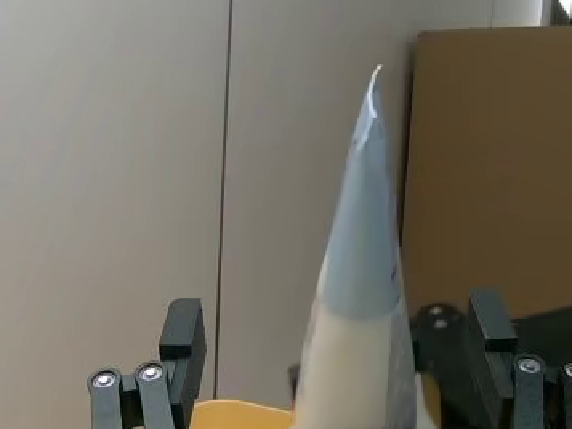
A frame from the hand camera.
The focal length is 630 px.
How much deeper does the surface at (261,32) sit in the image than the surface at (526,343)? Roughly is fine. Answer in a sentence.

Seen from the camera, the surface at (261,32) lies further off than the surface at (526,343) by about 348 millimetres.

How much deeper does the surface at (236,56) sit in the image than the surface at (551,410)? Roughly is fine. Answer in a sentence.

Seen from the camera, the surface at (236,56) lies further off than the surface at (551,410) by about 421 millimetres.

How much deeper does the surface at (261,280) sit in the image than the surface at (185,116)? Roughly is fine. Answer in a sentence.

Seen from the camera, the surface at (261,280) lies further off than the surface at (185,116) by about 137 millimetres.

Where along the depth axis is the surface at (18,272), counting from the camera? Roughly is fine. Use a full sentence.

The camera's distance to the surface at (18,272) comes out to 399 millimetres.

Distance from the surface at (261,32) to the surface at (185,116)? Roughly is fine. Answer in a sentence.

Measured point to point, the surface at (185,116) and the surface at (261,32) are 135 millimetres apart.

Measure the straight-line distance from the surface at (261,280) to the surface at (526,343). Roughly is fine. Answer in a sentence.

A straight line from the surface at (261,280) to the surface at (526,343) would be 423 millimetres long.

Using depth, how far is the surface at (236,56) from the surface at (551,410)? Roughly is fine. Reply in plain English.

Straight-line distance, the surface at (236,56) to the surface at (551,410): 474 millimetres.

